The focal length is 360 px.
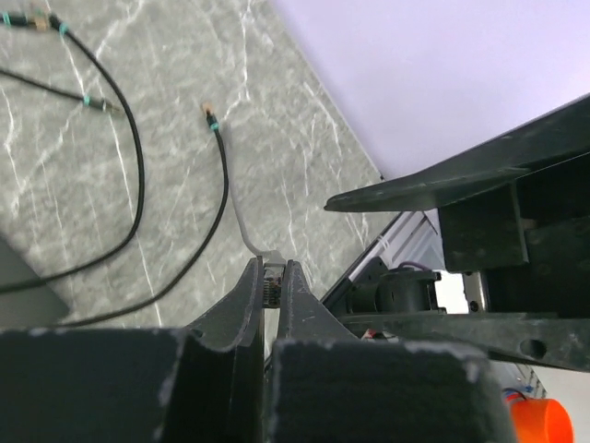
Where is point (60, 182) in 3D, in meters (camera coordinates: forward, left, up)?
(0.391, 0.255, 0.045)

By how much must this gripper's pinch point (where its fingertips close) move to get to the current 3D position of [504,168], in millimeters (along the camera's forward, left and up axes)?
(1, -95, 41)

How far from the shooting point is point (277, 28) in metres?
0.668

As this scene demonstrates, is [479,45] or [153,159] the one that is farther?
[479,45]

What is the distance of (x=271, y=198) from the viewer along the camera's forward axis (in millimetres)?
550

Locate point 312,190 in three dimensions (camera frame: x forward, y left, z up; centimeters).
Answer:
(60.3, -3.2, 5.5)

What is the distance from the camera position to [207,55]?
556 millimetres

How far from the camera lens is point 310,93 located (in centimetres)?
66.9

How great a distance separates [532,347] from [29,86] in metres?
0.510

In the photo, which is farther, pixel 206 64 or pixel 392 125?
pixel 392 125

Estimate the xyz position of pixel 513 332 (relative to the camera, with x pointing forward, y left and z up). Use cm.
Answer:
(14.0, -8.6, -4.3)

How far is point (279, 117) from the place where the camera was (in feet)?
1.990

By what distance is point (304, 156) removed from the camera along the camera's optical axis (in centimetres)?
61.5

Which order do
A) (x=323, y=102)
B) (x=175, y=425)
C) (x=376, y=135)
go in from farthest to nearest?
(x=376, y=135) → (x=323, y=102) → (x=175, y=425)

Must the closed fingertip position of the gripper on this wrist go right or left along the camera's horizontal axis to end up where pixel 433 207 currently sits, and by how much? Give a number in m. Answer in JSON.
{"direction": "right", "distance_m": 0.082}

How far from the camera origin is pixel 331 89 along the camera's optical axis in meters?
0.719

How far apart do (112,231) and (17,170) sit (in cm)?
11.0

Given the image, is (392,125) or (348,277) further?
(392,125)

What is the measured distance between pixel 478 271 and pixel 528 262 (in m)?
0.027

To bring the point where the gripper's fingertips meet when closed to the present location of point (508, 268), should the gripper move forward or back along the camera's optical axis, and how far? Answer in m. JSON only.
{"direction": "forward", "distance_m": 0.026}

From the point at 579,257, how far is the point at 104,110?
481mm

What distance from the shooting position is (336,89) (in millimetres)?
723

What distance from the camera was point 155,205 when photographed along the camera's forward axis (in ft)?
1.460

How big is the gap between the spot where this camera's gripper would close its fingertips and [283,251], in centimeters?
38.8

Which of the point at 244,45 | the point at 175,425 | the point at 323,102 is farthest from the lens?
the point at 323,102

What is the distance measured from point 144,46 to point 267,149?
0.224 m

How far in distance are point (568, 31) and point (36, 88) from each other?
667 mm
